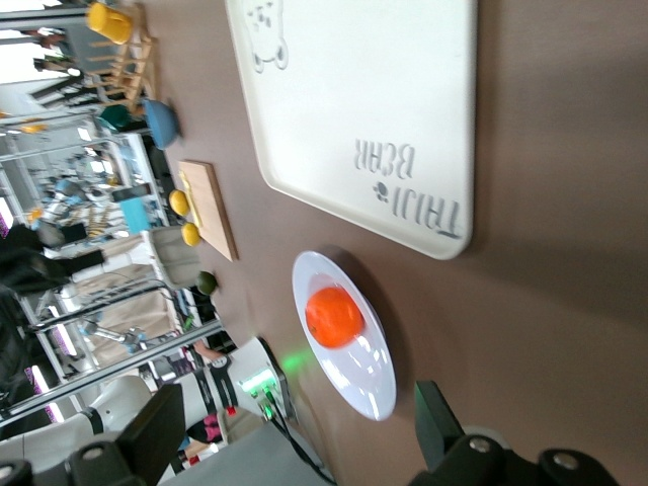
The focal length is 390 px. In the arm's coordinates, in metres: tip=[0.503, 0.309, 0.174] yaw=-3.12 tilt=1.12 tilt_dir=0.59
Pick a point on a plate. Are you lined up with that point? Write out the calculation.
Plate: pixel (358, 369)
Spot straight below the gripper: (557, 256)
Gap right in the picture ≈ -0.165 m
Gap up in the picture ≈ -0.284 m
Picture right, in the arm's axes = (cos(yaw), sin(yaw)) = (cos(-3.12), sin(-3.12)) = (-1.000, -0.022)
Picture up, in the arm's axes = (-sin(yaw), cos(yaw)) = (0.022, -1.000)
Move = gap right × picture right + gap up × picture up = -0.165 × (-1.000, -0.022) + (-0.284) × (0.022, -1.000) = (0.159, 0.288) m
Goal = tip + move = (0.503, 0.309) + (0.159, 0.288) = (0.662, 0.597) m
Length of the move = √(0.159² + 0.288²) = 0.329 m
Lined up (within 0.02 m)? 0.329 ≥ 0.02, so no
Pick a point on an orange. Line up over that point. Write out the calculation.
Orange: pixel (334, 318)
Spot straight below the gripper: (557, 256)
Gap right in the picture ≈ -0.178 m
Gap up in the picture ≈ -0.186 m
Picture right, in the arm's axes = (cos(yaw), sin(yaw)) = (cos(-3.12), sin(-3.12)) = (-1.000, -0.022)
Picture up, in the arm's axes = (-sin(yaw), cos(yaw)) = (0.022, -1.000)
Move = gap right × picture right + gap up × picture up = -0.178 × (-1.000, -0.022) + (-0.186) × (0.022, -1.000) = (0.174, 0.190) m
Goal = tip + move = (0.503, 0.309) + (0.174, 0.190) = (0.677, 0.499) m
Length of the move = √(0.174² + 0.190²) = 0.258 m
Lined up before moving (within 0.02 m)? 0.258 ≥ 0.02, so no
